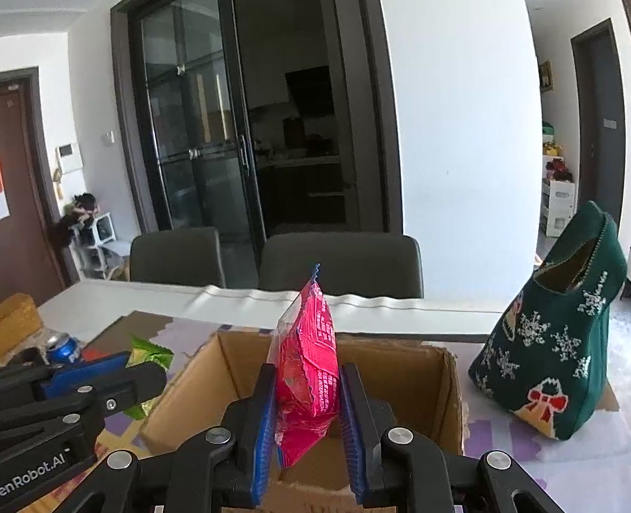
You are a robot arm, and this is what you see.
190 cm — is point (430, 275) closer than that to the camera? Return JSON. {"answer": true}
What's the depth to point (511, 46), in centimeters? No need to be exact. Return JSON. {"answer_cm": 91}
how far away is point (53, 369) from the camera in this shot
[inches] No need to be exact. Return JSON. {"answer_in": 5}
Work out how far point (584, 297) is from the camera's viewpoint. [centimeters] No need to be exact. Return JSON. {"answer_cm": 25}
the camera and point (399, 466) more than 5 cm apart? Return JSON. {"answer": true}
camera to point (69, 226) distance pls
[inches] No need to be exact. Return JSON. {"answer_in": 69}
